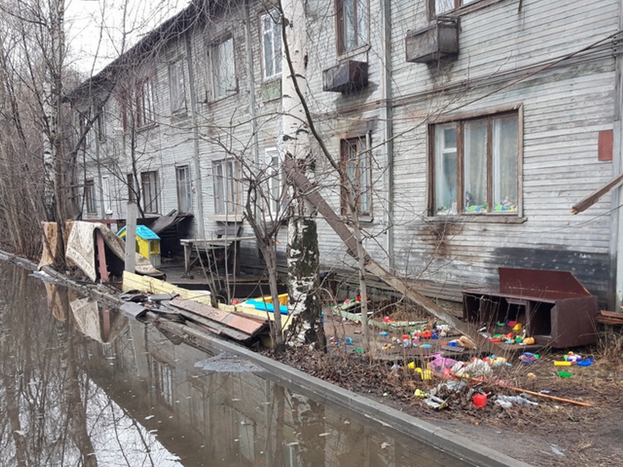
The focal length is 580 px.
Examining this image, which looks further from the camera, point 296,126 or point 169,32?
point 169,32

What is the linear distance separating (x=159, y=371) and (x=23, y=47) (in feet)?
44.1

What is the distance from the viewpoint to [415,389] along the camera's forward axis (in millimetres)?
5652

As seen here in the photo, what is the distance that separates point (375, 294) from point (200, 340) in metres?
3.94

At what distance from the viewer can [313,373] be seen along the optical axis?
21.0ft

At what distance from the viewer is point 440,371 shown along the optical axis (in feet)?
19.5

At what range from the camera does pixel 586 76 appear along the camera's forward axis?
7.47 meters

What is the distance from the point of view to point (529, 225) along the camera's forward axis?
8.32 metres

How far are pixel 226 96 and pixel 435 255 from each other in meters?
9.61

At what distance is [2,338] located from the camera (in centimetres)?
933

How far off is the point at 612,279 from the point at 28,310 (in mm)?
10545

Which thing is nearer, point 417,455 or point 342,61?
point 417,455

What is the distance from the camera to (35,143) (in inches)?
835

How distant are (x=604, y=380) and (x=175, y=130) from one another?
16.9m

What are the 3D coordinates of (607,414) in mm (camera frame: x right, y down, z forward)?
(2614, 1605, 5029)

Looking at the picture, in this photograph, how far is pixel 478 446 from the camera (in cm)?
429

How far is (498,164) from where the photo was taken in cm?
883

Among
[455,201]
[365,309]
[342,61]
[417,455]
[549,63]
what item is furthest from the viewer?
[342,61]

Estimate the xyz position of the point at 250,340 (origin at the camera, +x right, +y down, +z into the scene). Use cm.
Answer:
(-81, 145, 790)

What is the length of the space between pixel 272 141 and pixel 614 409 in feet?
36.8

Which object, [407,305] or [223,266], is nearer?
[407,305]

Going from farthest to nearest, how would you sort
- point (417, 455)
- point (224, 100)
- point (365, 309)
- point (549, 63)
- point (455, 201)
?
point (224, 100)
point (455, 201)
point (549, 63)
point (365, 309)
point (417, 455)

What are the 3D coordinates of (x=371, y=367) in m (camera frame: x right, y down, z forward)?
(0.65, 1.44, 6.22)
